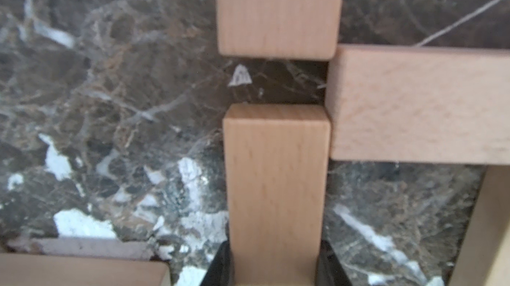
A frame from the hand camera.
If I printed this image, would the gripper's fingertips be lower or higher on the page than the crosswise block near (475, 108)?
The gripper's fingertips are lower in the image.
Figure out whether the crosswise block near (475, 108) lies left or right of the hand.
Right, I think.
